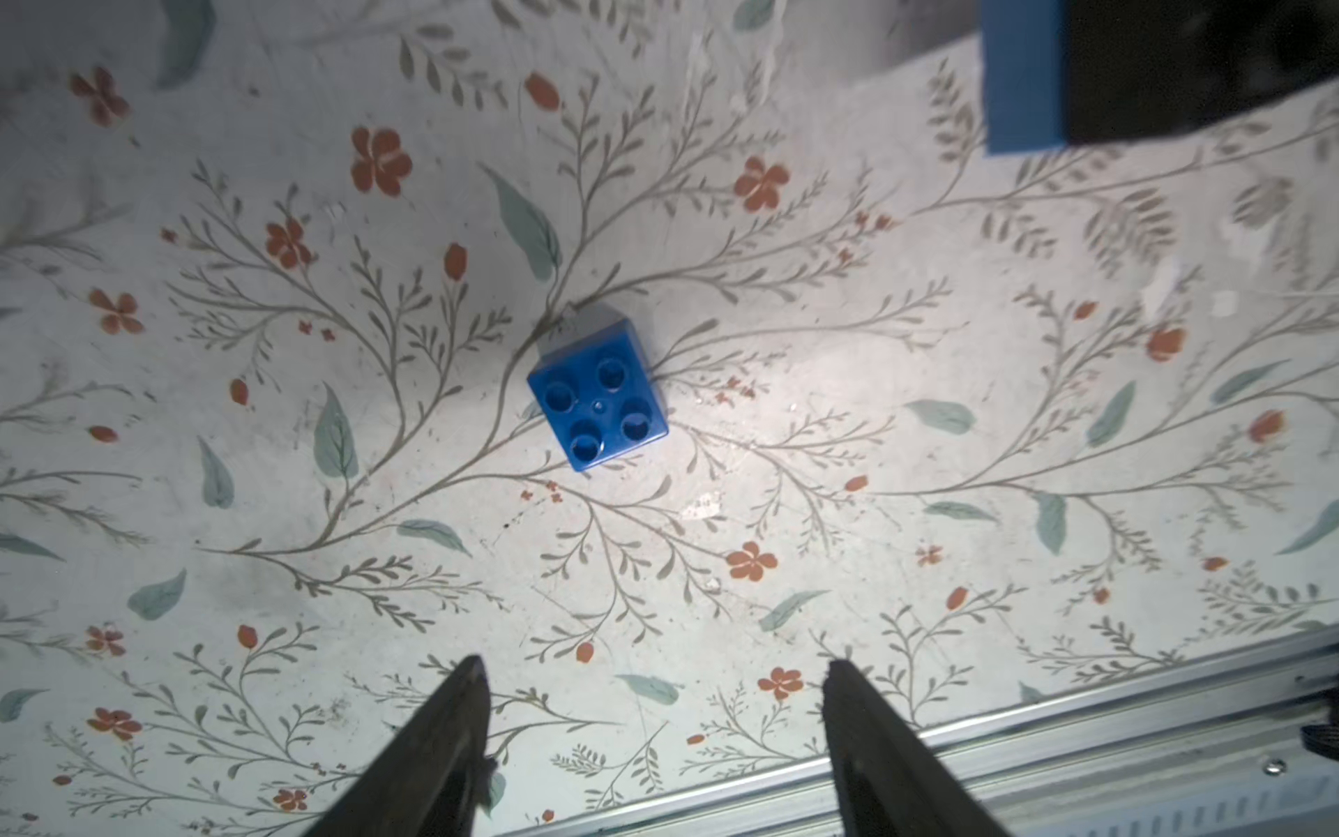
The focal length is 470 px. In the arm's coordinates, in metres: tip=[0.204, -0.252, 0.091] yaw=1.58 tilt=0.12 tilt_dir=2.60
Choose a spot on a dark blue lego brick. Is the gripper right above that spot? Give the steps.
Dark blue lego brick: pixel (593, 388)
Where the gripper would land: (657, 488)
Error right in the picture ≈ -0.018 m
Error up in the picture ≈ 0.042 m
Picture right, in the arm's axes = (cos(yaw), sin(yaw)) = (cos(1.58), sin(1.58)) = (-0.009, 1.000)
Picture up, in the arm's axes = (-sin(yaw), cos(yaw)) = (-1.000, -0.009)
Move = error right · picture right + error up · picture up = -0.018 · (-0.009, 1.000) + 0.042 · (-1.000, -0.009) = (-0.042, -0.018) m
Target = tip + move = (0.204, -0.252) + (-0.042, -0.018) = (0.162, -0.270) m
Distance to move = √((-0.042)² + (-0.018)²) = 0.046 m
Lined up (within 0.02 m)? 0.046 ≥ 0.02, so no
